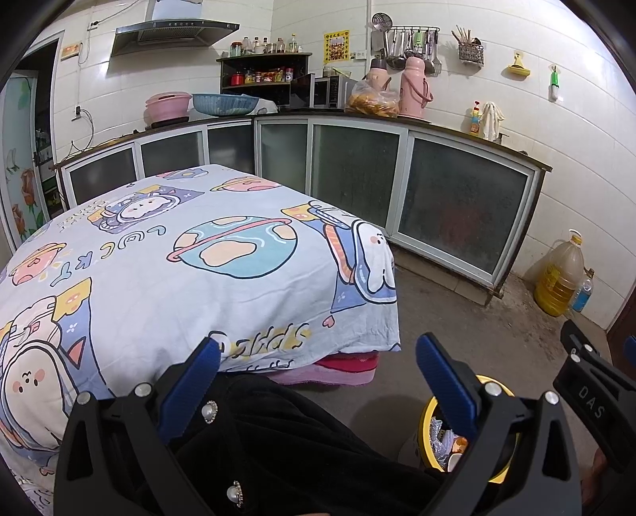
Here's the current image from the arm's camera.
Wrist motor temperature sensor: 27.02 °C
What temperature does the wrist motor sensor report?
The wrist motor sensor reports a temperature of 27.02 °C.
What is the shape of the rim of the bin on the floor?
The rim of the bin is round.
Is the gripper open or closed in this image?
It is open.
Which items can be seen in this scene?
The scene includes a cartoon-printed cloth, a range hood, cabinets, hanging utensils, a pink flask, basins, a bottle of yellow liquid and a bin.
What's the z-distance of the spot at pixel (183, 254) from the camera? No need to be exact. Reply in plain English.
Maybe 28 cm.
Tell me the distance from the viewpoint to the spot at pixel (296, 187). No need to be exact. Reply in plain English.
That's 154 cm.
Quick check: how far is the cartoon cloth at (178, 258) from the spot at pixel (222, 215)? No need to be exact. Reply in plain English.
Best guess: 15 cm.
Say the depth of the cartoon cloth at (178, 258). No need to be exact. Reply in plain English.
I'd estimate 27 cm.
